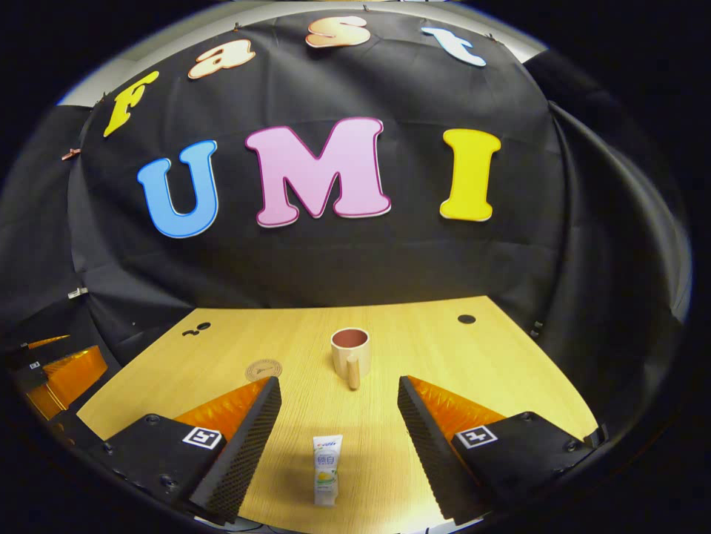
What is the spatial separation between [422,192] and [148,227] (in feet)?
2.812

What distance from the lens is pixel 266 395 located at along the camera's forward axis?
0.109 metres

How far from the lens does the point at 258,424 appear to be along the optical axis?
86mm

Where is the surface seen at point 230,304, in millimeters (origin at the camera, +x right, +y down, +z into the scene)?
(-460, 156, 788)

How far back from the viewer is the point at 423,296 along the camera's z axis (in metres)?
0.742

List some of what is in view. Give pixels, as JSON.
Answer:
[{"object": "small toothpaste tube", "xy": [326, 469]}]

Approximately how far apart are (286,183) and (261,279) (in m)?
0.351

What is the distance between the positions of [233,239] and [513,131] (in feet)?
3.050

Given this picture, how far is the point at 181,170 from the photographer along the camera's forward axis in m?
0.502

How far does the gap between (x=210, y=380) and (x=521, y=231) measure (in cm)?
99.5

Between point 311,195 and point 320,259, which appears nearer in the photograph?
point 311,195

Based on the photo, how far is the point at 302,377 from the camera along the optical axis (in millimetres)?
461

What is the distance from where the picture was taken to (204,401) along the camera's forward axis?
0.353 meters

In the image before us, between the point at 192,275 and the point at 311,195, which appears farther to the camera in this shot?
the point at 192,275

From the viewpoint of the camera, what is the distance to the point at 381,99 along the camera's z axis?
475 millimetres

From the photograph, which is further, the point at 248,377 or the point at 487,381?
the point at 248,377

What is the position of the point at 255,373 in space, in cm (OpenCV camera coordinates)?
(-22.7, 28.0, 46.8)

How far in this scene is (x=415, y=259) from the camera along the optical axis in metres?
0.680
